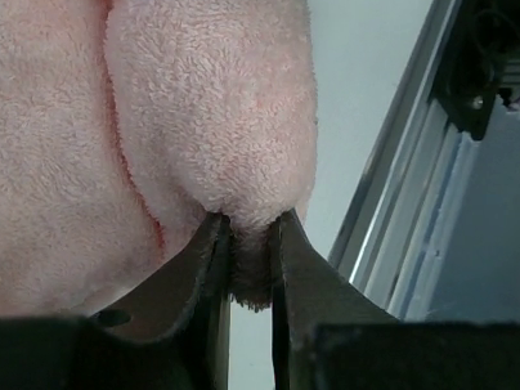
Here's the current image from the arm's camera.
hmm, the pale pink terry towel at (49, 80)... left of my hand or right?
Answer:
left
